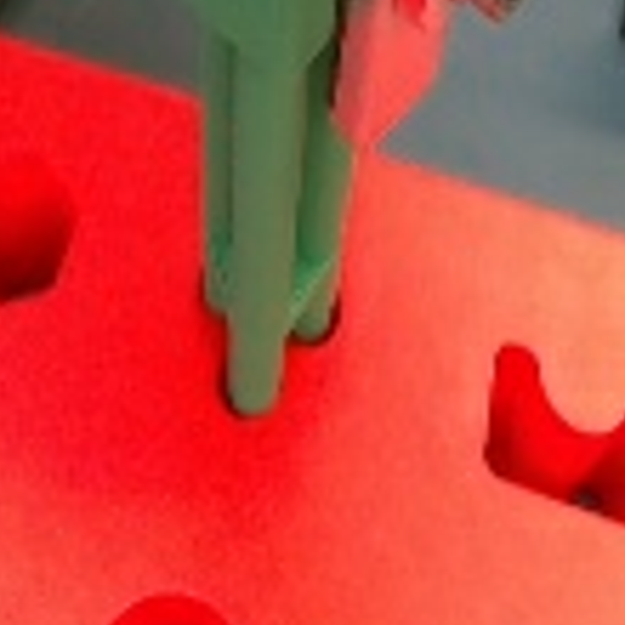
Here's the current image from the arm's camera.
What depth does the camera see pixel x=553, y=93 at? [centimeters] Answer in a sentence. That's 31.0cm.
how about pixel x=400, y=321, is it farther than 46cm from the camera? no
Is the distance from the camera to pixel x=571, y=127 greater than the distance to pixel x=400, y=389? yes
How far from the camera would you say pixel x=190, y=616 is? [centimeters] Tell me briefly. Depth: 20.0cm.
